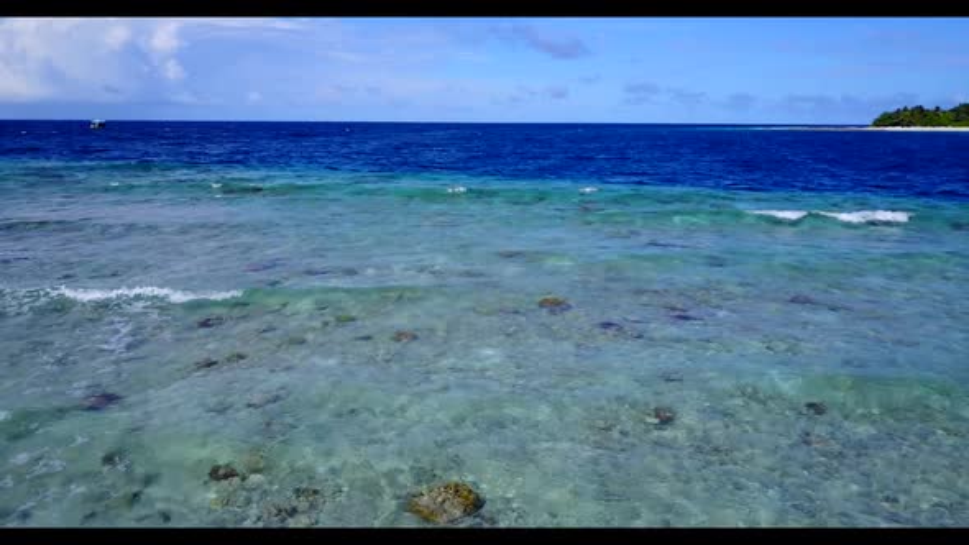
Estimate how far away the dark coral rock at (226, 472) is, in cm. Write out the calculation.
Edge pixels: (207, 475), (239, 471)
True size ≈ 33.9 cm
Size in pixels = √((239 − 207)² + (475 − 471)²) = 32 px
Focal length ≈ 660 px
Depth = focal length × true size / size in pixels = 660 × 33.9 / 32 = 699.2 cm
